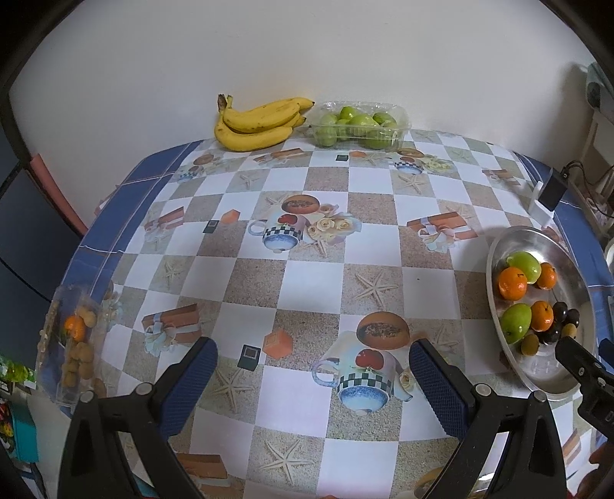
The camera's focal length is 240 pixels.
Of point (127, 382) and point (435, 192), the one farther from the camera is point (435, 192).
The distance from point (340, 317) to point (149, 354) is 23.4 centimetres.
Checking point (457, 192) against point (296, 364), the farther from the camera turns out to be point (457, 192).
